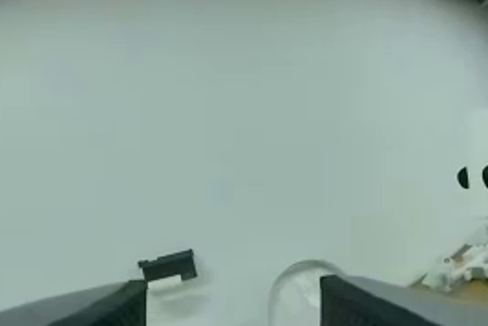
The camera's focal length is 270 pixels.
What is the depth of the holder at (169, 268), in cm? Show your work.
Physical size ≈ 17.9 cm
Edges: (142, 276), (194, 263)
Size in pixels = sqrt((194 - 142)^2 + (276 - 263)^2) = 54 px
Distance = focal length * physical size / size in pixels = 270 * 17.9 / 54 = 89.5 cm
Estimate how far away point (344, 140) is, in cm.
119.9
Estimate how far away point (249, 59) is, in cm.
125.5
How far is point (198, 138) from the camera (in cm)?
106.2
